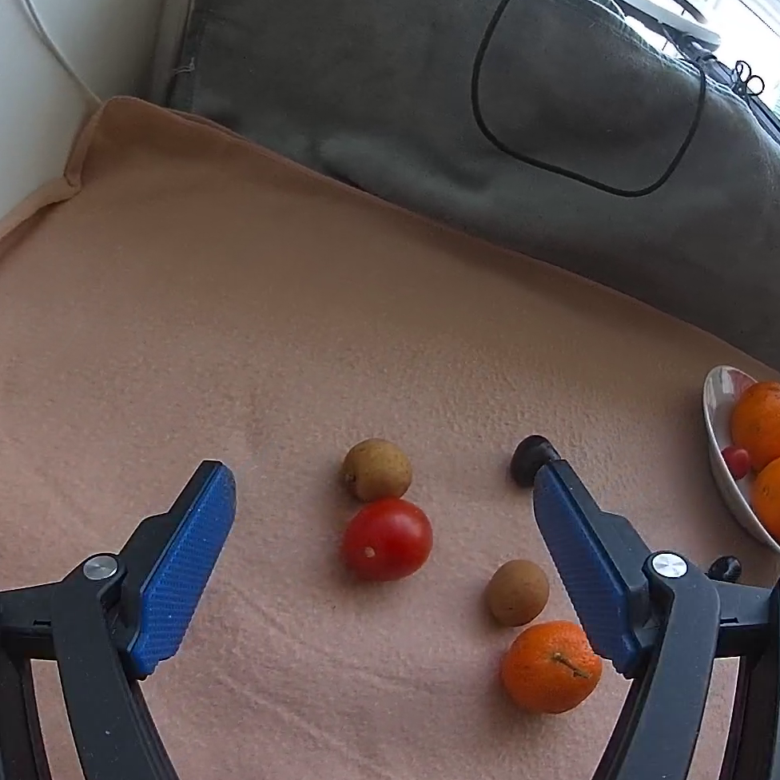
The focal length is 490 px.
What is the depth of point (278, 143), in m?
0.314
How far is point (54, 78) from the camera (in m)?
0.190
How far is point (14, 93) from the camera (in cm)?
16.3
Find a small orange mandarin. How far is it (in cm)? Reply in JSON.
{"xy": [551, 667], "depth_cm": 13.5}
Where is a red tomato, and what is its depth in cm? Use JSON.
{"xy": [388, 539], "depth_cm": 15.9}
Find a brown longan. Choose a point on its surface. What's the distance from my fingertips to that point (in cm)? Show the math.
Where the fingertips would meet: pixel (385, 465), depth: about 13.1 cm
Brown longan: pixel (377, 470), depth: about 17.9 cm
Ahead = object depth - fingertip depth = 17.9 - 13.1 = 4.8 cm
Right of the fingertips: about -0.3 cm
Down from the fingertips: about 1.5 cm
Total distance = sqrt(ahead^2 + right^2 + down^2) = sqrt(4.8^2 + (-0.3)^2 + 1.5^2) = 5.0 cm
